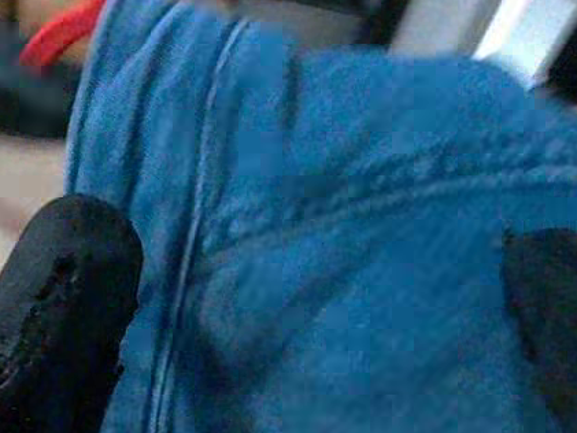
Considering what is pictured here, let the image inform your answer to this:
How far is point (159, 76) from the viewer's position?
0.107 m

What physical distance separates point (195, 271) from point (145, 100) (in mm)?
35

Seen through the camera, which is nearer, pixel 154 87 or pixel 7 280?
pixel 7 280

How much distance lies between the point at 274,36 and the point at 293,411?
0.076m

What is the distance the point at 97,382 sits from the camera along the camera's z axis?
3.08 inches

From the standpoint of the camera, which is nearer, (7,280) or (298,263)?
(7,280)

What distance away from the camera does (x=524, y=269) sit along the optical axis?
0.321 ft

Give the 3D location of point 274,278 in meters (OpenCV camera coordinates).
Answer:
(-0.003, 0.012, 0.109)

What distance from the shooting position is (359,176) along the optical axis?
4.25 inches

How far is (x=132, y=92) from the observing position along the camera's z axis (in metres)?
0.107

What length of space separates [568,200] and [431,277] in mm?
31

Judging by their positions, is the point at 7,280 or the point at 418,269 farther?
the point at 418,269

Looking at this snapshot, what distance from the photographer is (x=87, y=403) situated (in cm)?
7.5

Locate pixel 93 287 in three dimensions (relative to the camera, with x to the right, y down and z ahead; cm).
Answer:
(-2.7, 1.0, 7.6)

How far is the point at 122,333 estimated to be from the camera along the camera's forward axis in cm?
8.8

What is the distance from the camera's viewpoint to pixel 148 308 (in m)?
0.112

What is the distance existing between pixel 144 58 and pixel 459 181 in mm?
66

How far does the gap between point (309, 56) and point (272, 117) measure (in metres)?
0.015

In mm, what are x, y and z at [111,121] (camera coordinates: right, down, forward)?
(-35, -19, 107)

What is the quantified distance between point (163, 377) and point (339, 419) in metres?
0.036

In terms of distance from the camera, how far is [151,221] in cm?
11.0
